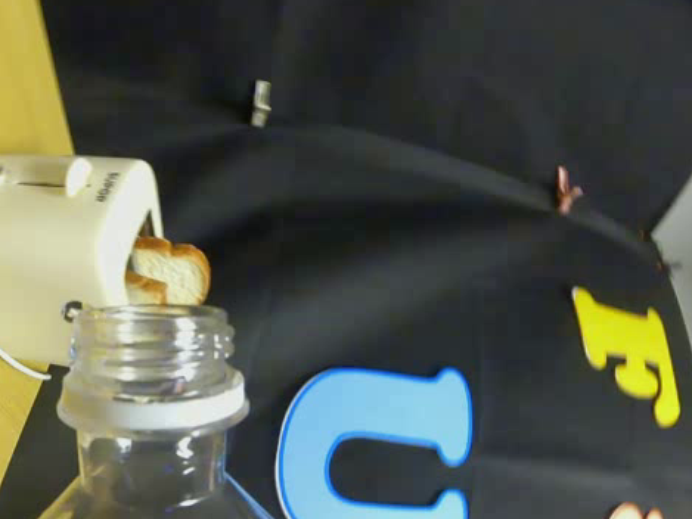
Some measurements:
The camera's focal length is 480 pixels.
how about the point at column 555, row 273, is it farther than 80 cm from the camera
Yep
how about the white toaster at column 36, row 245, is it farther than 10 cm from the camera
Yep
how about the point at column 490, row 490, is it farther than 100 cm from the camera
Nope
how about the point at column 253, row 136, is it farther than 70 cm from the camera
Yep
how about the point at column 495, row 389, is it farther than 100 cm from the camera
Nope
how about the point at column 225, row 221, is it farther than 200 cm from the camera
Nope
